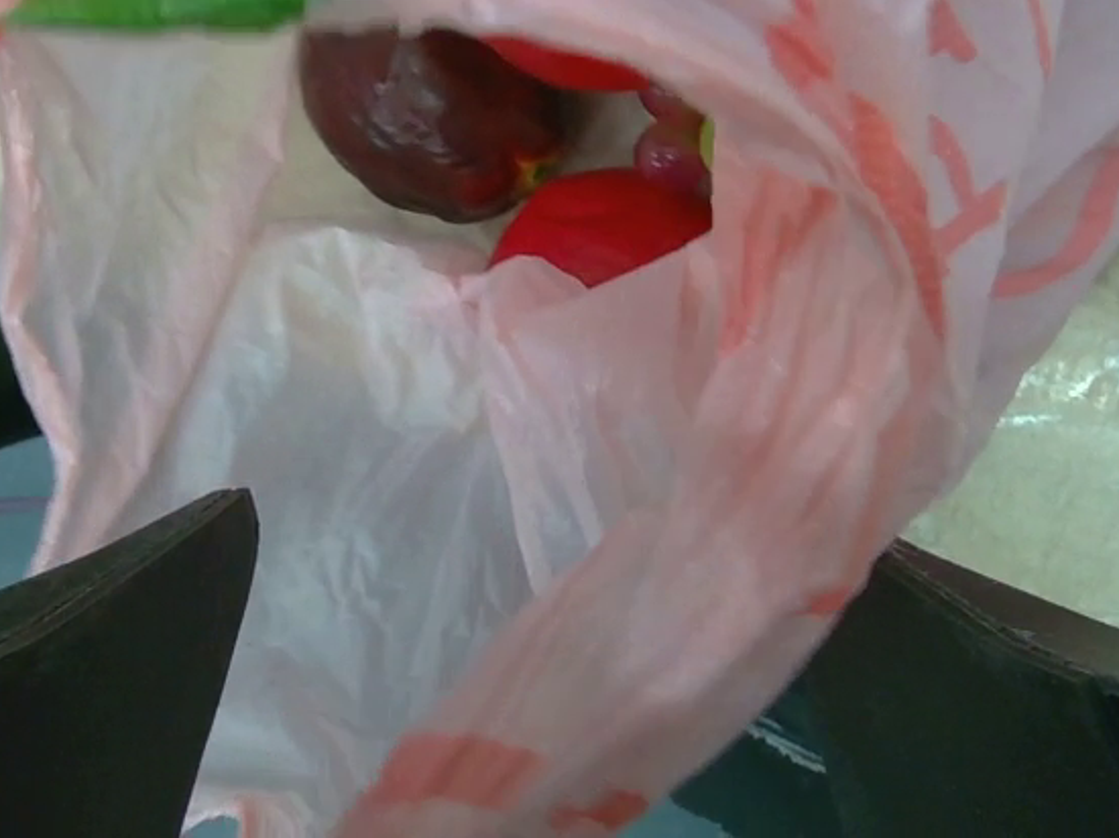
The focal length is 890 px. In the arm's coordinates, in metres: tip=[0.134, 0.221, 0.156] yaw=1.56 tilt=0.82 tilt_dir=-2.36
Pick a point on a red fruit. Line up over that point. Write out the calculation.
Red fruit: pixel (601, 222)
Spot straight below the gripper: (808, 346)
Offset right in the image ≈ -0.034 m
Offset up in the image ≈ 0.040 m
Image right, in the arm's axes = (cos(yaw), sin(yaw)) = (cos(1.56), sin(1.56)) = (0.011, 1.000)
Image up, in the arm's axes = (-sin(yaw), cos(yaw)) = (-1.000, 0.011)
Move = offset right · image right + offset up · image up = -0.034 · (0.011, 1.000) + 0.040 · (-1.000, 0.011) = (-0.040, -0.034) m
New position = tip + move = (0.134, 0.221) + (-0.040, -0.034) = (0.094, 0.187) m
Length of the move = √((-0.040)² + (-0.034)²) = 0.052 m
Lined up to begin with (within 0.02 m)? 0.052 ≥ 0.02, so no
